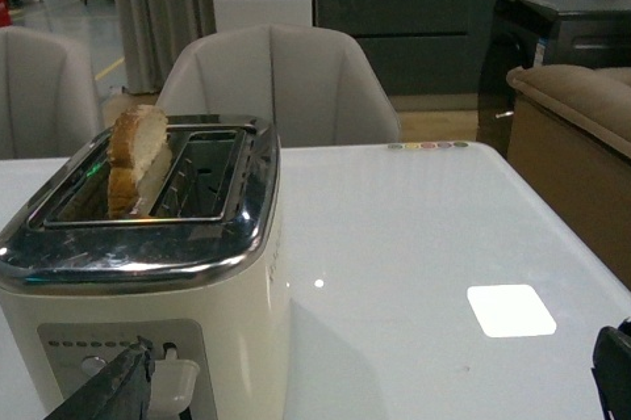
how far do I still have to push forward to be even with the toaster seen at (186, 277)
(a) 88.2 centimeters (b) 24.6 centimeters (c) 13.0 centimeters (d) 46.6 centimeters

c

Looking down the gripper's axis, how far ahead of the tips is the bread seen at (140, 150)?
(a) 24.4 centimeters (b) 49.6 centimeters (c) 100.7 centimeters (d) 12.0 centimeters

a

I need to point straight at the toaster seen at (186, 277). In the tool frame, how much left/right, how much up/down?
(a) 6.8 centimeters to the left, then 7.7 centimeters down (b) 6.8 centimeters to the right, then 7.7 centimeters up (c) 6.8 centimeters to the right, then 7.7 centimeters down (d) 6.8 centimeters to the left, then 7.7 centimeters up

a

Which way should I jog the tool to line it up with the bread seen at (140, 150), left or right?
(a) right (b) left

b

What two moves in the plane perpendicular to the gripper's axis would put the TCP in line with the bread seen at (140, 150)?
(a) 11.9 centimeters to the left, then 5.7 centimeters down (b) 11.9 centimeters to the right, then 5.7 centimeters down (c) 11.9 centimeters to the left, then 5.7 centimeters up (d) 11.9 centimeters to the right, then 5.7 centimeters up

a

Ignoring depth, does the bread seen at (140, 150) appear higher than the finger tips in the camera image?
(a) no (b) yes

b

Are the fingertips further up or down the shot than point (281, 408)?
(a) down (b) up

b

